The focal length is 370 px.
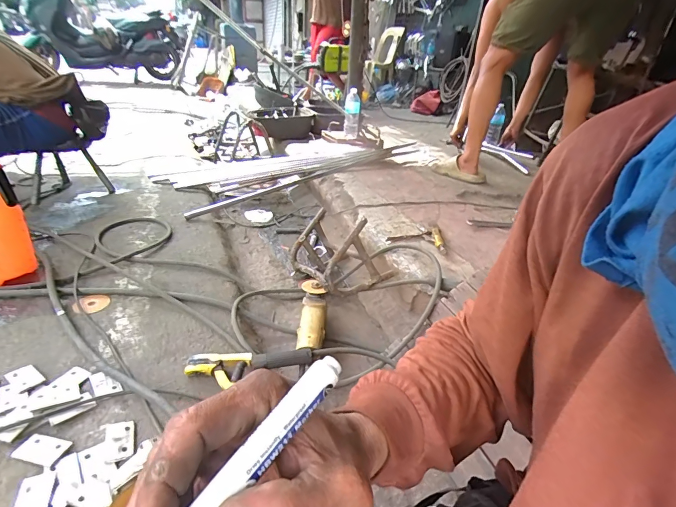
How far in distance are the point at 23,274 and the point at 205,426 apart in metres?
1.056

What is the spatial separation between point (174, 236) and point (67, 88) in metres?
0.590

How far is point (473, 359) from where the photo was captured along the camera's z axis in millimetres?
315

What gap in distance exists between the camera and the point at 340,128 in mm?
2229

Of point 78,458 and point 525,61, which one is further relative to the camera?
point 525,61

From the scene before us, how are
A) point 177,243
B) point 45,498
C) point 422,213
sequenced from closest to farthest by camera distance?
point 45,498, point 177,243, point 422,213

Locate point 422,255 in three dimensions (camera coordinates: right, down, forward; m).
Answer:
(0.245, 0.006, 1.066)

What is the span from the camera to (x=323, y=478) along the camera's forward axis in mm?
158

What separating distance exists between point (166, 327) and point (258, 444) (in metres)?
0.770

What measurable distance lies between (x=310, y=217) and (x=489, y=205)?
76.7cm

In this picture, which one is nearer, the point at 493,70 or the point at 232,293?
the point at 232,293

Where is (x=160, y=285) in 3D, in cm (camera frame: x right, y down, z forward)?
(-46.2, 8.3, 95.0)

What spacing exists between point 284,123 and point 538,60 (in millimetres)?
1392

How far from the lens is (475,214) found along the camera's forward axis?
1427mm

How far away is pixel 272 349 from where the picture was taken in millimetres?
894

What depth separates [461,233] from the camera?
1.231 m

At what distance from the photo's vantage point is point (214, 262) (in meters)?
1.111

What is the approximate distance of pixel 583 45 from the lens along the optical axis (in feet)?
5.191

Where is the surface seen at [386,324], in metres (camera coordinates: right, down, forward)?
(0.132, 0.195, 1.004)

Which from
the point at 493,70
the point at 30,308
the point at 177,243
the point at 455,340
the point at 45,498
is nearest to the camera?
the point at 455,340

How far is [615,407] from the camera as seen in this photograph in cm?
18.1

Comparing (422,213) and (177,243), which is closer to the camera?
(177,243)

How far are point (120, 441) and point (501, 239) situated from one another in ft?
3.685
